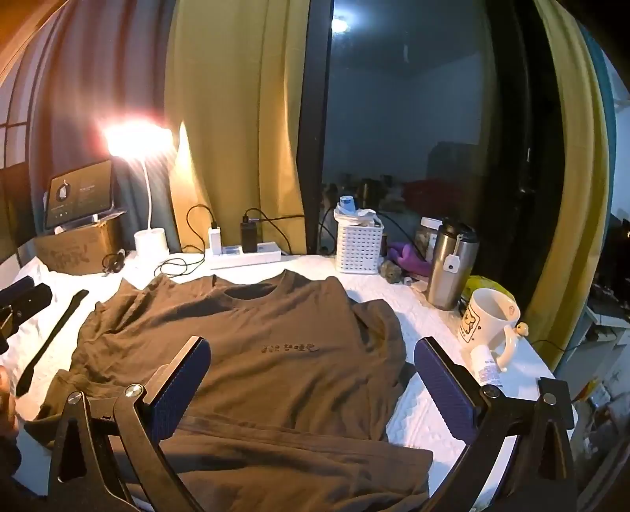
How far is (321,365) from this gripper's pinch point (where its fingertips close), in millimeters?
206

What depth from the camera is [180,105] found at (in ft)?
1.229

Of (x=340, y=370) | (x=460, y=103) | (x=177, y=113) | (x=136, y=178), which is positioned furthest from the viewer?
(x=460, y=103)

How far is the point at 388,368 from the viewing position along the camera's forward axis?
28.9cm

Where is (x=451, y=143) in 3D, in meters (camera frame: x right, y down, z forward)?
(0.479, -0.438, 0.664)

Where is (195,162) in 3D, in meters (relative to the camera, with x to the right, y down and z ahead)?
(-0.268, -0.238, 0.462)

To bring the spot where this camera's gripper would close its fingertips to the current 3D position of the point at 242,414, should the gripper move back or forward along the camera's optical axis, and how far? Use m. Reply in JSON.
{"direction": "forward", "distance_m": 0.106}

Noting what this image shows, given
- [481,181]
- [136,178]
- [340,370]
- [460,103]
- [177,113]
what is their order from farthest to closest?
[481,181] > [460,103] > [136,178] > [177,113] > [340,370]

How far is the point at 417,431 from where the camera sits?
0.217 metres

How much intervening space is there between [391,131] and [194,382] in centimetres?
71.9

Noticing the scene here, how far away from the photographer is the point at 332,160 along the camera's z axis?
1.900 feet

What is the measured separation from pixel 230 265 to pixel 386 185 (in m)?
0.485

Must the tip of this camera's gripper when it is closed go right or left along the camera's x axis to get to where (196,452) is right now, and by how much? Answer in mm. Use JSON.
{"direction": "left", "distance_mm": 117}

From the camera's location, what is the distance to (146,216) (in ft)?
1.763

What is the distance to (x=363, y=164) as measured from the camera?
608mm

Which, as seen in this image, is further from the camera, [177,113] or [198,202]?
[198,202]

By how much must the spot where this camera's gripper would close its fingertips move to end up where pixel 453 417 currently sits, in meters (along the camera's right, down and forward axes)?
(0.049, 0.017, -0.066)

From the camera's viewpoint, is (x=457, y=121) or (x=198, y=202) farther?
(x=457, y=121)

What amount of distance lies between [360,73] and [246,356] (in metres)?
0.698

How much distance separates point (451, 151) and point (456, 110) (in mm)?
171

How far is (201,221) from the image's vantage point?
21.98 inches

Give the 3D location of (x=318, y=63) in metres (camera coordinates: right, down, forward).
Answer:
(0.010, -0.498, 0.432)

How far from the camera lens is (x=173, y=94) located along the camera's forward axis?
14.22 inches

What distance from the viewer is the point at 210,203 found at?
53.6 cm

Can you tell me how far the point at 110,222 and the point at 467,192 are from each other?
46.76 inches

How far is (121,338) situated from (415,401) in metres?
0.451

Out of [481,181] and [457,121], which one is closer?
[457,121]
